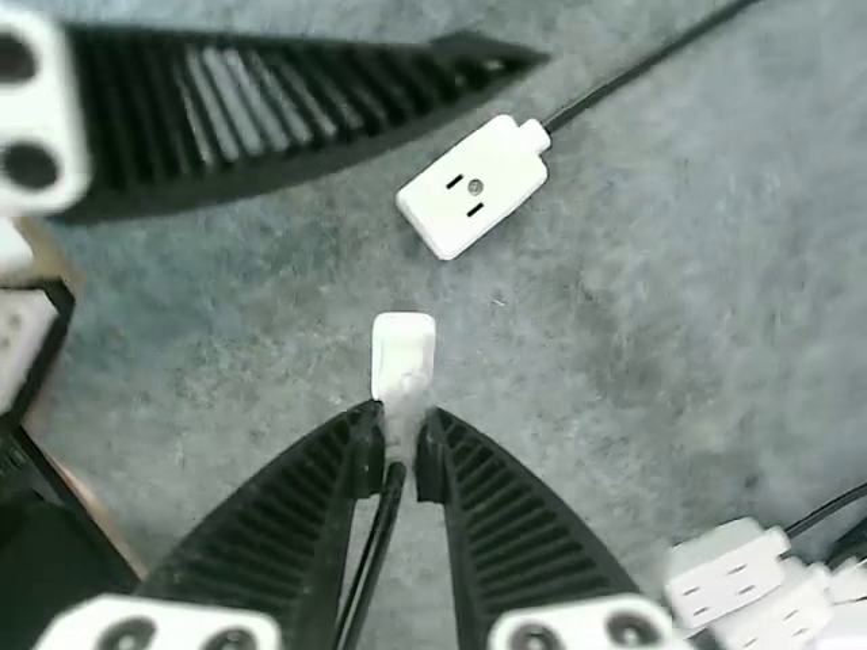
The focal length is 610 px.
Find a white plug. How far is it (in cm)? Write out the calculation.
Location: (492, 169)
Edge pixels: (418, 231), (545, 130)
Size in pixels = √((545 - 418)² + (231 - 130)²) = 162 px
Physical size ≈ 5.7 cm
Distance = focal length × physical size / size in pixels = 610 × 5.7 / 162 = 21.5 cm
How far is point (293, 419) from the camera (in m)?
0.249
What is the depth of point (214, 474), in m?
0.254
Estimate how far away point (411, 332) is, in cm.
14.0
